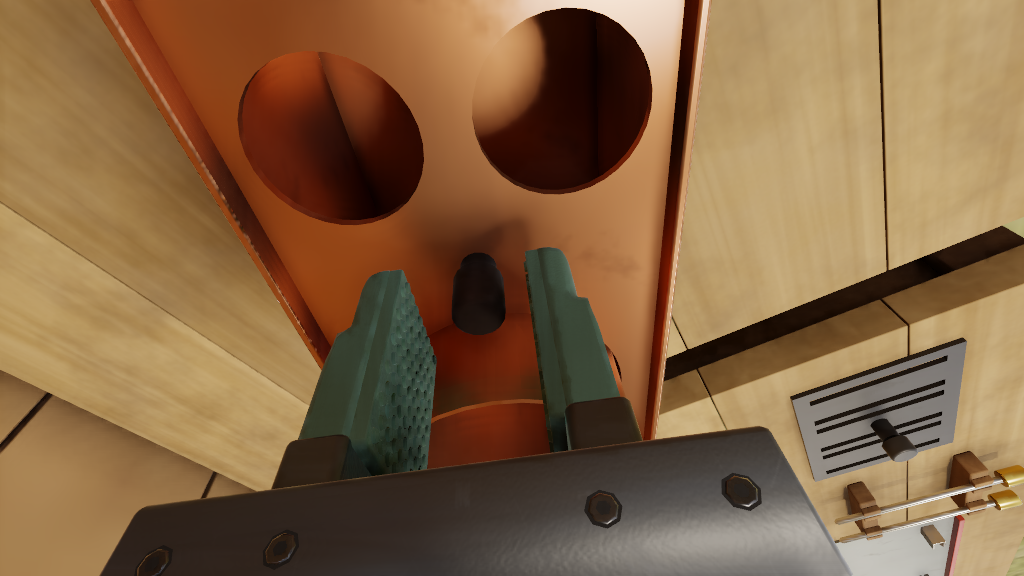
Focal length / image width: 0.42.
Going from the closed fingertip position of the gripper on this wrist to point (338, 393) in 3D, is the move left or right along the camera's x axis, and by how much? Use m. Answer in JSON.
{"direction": "left", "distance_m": 0.024}

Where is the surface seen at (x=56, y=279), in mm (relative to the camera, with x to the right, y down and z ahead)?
(-280, -5, 275)

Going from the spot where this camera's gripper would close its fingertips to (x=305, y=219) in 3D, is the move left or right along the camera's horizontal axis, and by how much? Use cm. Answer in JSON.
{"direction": "left", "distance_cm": 5.1}

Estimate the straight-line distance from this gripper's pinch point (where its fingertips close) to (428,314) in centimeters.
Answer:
3.6

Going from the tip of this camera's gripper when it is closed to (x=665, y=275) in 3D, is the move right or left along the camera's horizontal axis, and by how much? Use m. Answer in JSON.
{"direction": "right", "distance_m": 0.062}

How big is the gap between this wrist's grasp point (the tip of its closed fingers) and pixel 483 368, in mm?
23

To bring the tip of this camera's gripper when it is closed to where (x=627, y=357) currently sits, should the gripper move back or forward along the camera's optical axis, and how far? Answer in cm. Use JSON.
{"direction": "forward", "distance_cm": 5.1}

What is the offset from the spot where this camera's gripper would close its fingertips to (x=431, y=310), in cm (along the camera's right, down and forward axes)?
(-1.8, 0.1, 2.9)

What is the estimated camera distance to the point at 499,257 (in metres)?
0.147

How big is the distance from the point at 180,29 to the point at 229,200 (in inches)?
1.60

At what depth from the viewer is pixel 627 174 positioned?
0.131 meters

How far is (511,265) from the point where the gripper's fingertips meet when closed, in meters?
0.025

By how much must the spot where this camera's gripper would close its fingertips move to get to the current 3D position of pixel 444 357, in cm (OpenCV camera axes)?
(-1.3, 1.7, 2.3)

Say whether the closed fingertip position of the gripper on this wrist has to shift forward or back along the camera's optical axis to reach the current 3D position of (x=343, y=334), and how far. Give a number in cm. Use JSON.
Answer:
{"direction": "back", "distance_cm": 2.9}

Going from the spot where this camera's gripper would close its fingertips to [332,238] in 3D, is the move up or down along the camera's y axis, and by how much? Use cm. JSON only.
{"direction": "up", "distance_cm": 2.2}

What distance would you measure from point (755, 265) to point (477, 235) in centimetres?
23.8

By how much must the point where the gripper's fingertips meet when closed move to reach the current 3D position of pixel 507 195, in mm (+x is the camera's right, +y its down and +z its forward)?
(9, -34, 2)

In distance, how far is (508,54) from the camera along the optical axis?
8.03 inches

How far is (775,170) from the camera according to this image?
258 mm

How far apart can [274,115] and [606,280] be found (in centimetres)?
12.8
